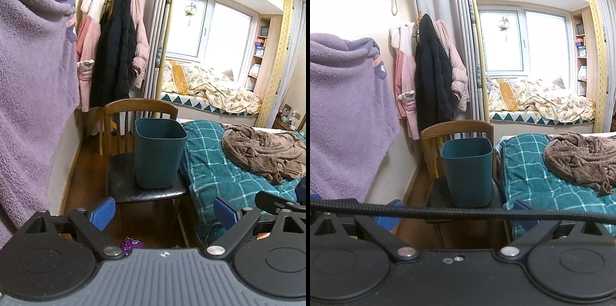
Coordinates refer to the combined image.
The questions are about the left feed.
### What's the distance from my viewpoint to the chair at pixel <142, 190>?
85.7 cm

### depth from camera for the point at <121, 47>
114.5 cm

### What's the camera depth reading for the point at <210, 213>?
71.9 cm

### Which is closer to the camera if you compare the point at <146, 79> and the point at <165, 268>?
the point at <165, 268>

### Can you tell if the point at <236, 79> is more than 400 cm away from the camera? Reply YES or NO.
NO

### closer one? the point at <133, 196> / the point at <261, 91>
the point at <133, 196>

